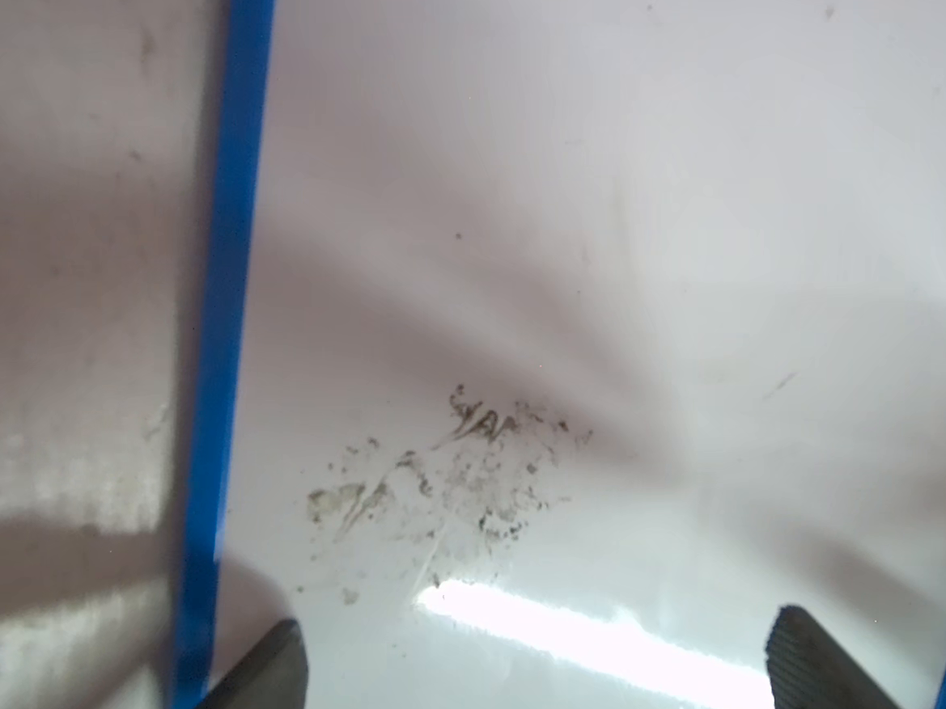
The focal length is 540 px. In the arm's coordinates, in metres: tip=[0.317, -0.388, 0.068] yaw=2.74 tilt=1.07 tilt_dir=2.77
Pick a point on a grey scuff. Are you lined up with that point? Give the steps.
Grey scuff: at (454, 472)
Going straight down, the gripper lands at: (380, 580)
Offset right in the picture ~ 0.016 m
Offset up in the picture ~ 0.016 m
Picture right, in the arm's axes = (cos(yaw), sin(yaw)) = (cos(2.74), sin(2.74)) = (-0.920, 0.391)
Picture up, in the arm's axes = (-sin(yaw), cos(yaw)) = (-0.391, -0.920)
Move = offset right * picture right + offset up * picture up = 0.016 * (-0.920, 0.391) + 0.016 * (-0.391, -0.920) = (-0.021, -0.008) m
New position = tip + move = (0.317, -0.388) + (-0.021, -0.008) = (0.296, -0.396) m
Length of the move = sqrt((-0.021)**2 + (-0.008)**2) = 0.022 m
Lined up (within 0.02 m)? 0.022 >= 0.02, so no
